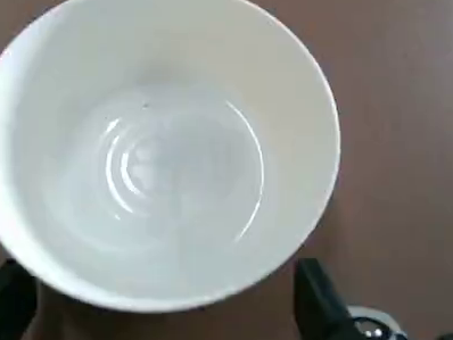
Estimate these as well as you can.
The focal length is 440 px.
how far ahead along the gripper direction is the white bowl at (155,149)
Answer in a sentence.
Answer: To be level with the white bowl at (155,149), the gripper must still advance 3.2 cm.
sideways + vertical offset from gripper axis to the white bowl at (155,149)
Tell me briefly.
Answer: Move 0.7 cm left and 3.4 cm up.
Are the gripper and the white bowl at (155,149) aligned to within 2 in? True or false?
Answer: true
